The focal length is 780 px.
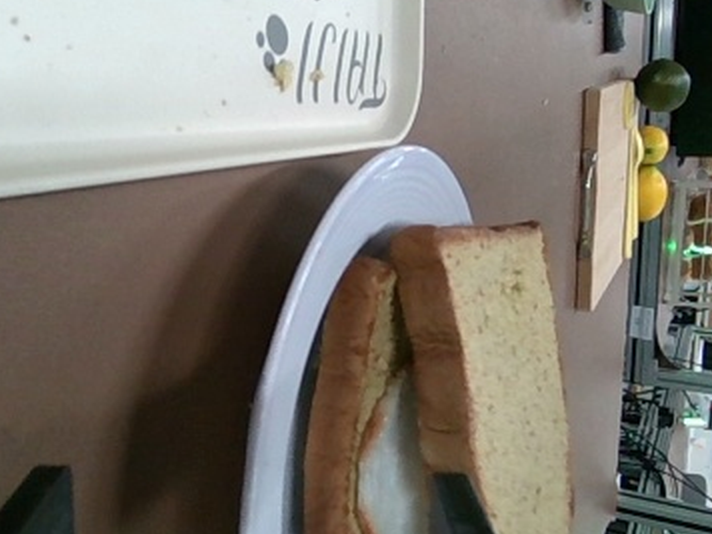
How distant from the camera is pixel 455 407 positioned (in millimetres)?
270

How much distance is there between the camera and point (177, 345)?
22.4cm

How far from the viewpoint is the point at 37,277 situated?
175 mm

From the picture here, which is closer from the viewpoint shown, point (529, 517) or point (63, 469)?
point (63, 469)

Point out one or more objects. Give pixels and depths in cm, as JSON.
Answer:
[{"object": "egg slice", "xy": [397, 491], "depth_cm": 28.7}]

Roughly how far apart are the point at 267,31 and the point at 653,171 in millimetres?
993

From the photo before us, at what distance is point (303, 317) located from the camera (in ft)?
0.740

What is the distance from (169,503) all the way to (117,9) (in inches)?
5.52

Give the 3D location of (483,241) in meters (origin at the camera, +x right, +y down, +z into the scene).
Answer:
(0.048, -0.010, 0.299)

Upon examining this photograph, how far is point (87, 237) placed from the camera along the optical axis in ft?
0.618

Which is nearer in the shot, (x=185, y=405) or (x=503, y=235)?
(x=185, y=405)

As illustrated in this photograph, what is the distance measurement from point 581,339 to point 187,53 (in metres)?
0.748

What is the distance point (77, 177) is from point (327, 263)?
86 mm

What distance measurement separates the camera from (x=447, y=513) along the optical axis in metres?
0.140

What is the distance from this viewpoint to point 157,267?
0.701ft

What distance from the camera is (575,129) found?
0.776 meters

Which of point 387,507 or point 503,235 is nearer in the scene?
point 387,507

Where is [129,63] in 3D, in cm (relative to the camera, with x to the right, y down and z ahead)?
(-5.9, -5.3, 19.4)
